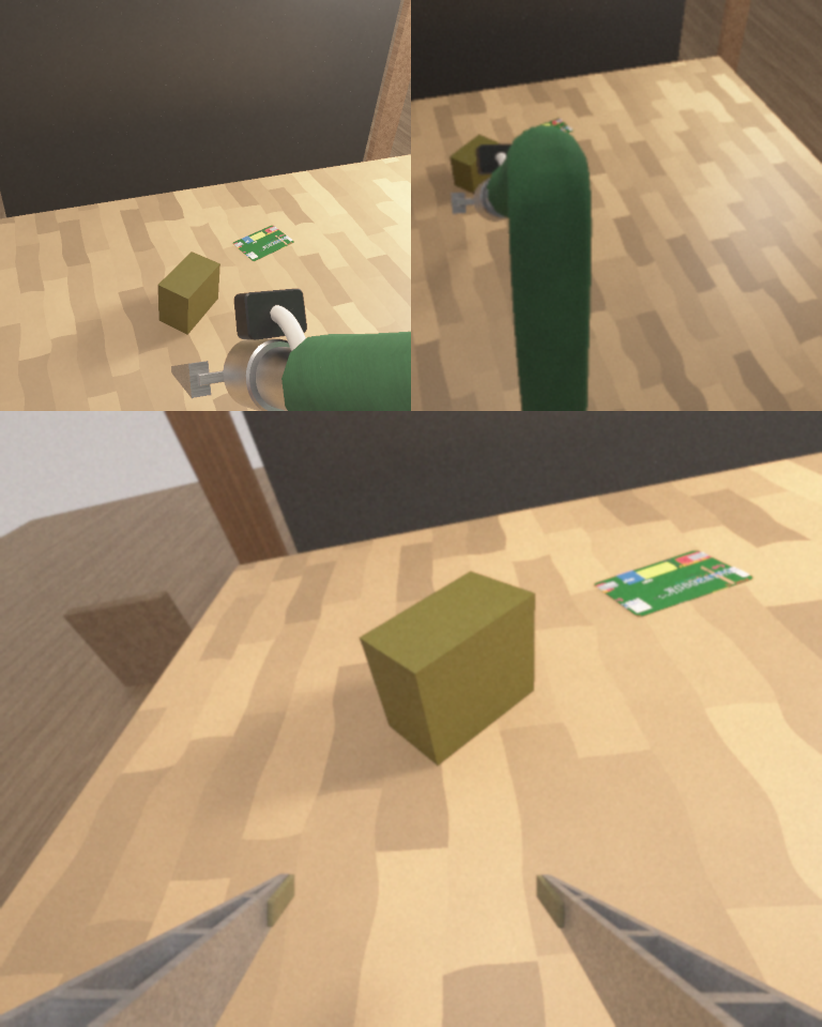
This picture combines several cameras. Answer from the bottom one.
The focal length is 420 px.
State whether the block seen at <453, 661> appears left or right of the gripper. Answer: right
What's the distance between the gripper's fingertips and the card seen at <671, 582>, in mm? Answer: 287
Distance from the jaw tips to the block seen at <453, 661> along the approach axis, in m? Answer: 0.058
